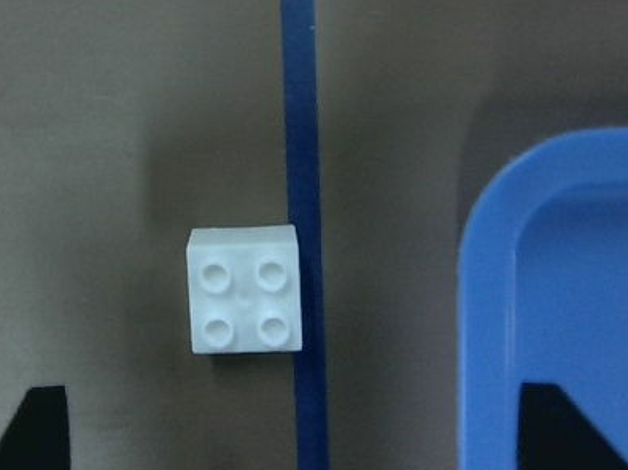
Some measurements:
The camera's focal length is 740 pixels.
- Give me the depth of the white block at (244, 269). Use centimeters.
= 21.2
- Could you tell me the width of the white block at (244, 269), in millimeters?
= 32
